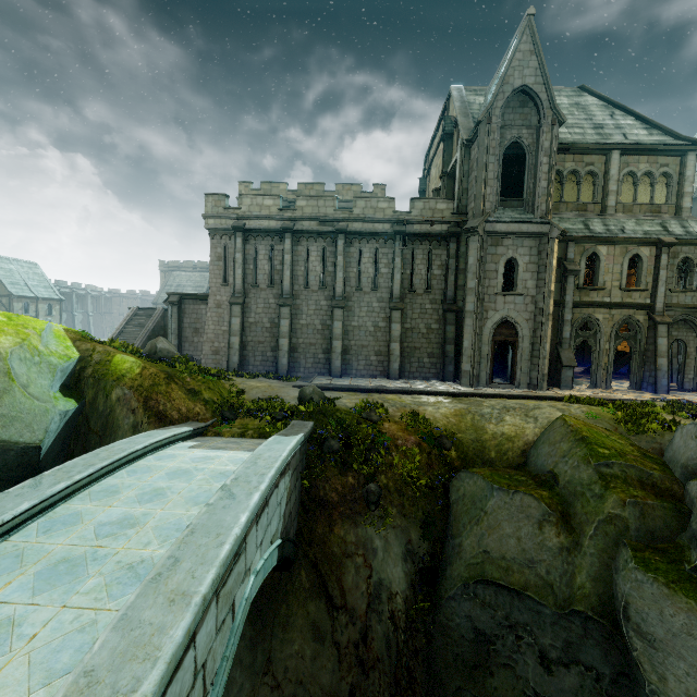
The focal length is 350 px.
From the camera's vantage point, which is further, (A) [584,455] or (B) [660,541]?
(A) [584,455]

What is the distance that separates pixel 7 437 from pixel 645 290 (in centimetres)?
2731

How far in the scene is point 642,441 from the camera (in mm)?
11531

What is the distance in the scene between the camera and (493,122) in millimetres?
18172

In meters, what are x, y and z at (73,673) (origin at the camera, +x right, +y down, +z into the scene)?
(-2.20, 2.60, 2.79)

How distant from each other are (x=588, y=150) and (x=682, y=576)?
22057 millimetres

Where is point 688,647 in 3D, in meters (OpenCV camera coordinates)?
(5.91, 5.19, 6.05)

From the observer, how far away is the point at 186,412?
36.7ft

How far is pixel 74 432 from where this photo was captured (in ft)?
34.0

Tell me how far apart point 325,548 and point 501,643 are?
5.12 meters

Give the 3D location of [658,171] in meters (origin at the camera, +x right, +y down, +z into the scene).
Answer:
(17.99, -10.28, 20.23)

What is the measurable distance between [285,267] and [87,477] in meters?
16.7

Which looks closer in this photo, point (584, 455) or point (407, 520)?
point (584, 455)

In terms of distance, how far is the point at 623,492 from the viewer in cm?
833

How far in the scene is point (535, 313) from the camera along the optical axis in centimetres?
1881

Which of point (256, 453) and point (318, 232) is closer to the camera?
point (256, 453)

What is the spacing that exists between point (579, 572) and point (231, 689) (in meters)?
8.89

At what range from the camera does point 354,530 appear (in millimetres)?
10406

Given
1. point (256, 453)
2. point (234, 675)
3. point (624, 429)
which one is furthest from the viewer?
point (624, 429)

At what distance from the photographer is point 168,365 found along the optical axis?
39.9 ft

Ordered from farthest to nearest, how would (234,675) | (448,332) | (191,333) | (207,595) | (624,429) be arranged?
(191,333)
(448,332)
(624,429)
(234,675)
(207,595)

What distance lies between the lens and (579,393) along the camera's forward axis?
59.6 ft

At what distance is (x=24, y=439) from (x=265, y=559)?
6.76 metres
